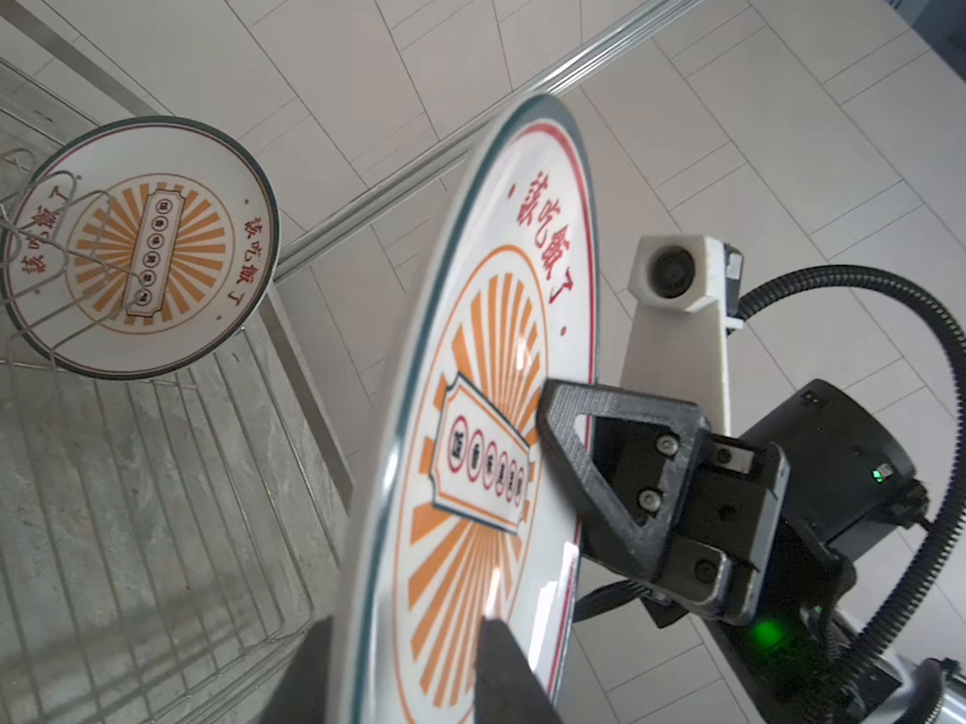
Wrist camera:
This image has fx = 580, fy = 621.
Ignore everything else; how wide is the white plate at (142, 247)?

17.4 centimeters

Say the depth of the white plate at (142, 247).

39.2 centimeters

